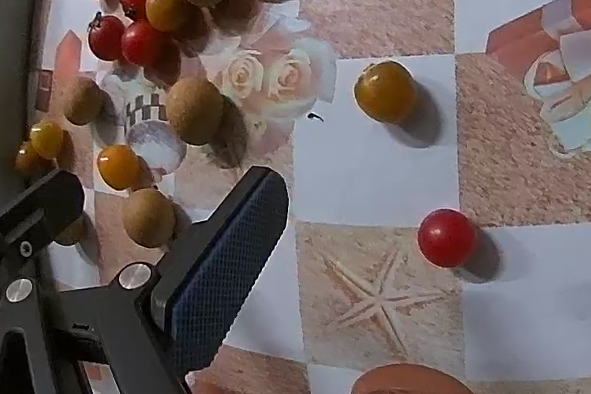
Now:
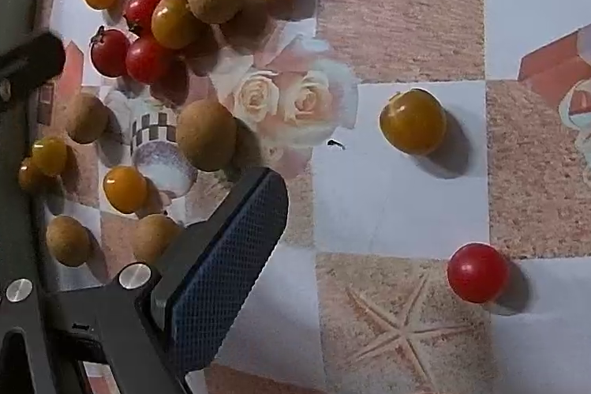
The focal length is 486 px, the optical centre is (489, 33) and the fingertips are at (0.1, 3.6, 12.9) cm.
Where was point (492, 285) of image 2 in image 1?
[461, 250]
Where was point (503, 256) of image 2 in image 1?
[472, 222]
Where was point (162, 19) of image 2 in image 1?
[156, 3]
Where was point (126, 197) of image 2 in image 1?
[118, 173]
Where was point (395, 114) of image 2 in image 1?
[368, 84]
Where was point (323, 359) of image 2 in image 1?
[301, 329]
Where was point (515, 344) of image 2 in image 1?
[486, 313]
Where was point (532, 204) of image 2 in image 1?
[499, 172]
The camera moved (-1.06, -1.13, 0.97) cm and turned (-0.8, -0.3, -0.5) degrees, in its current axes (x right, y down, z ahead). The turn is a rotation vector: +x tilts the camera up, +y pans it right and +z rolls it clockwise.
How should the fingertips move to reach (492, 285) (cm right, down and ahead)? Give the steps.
Match in image 1: (461, 250)
Lens distortion: too large to triangulate
Depth ~ 13.8 cm
Right of the camera ~ 0.1 cm
Down from the camera ~ 7.9 cm
Offset = (right, down, depth) - fingertips = (0.1, 7.9, 13.8) - (0.1, 3.6, 12.9) = (0.0, 4.3, 0.9) cm
If I closed now, would that point be between the fingertips? no
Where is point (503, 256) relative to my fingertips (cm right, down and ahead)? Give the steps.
Match in image 1: (472, 222)
Lens distortion: too large to triangulate
Depth ~ 15.4 cm
Right of the camera ~ 0.5 cm
Down from the camera ~ 7.6 cm
Offset = (right, down, depth) - fingertips = (0.5, 7.6, 15.4) - (0.1, 3.6, 12.9) = (0.4, 4.0, 2.5) cm
If I closed now, would that point be between the fingertips? no
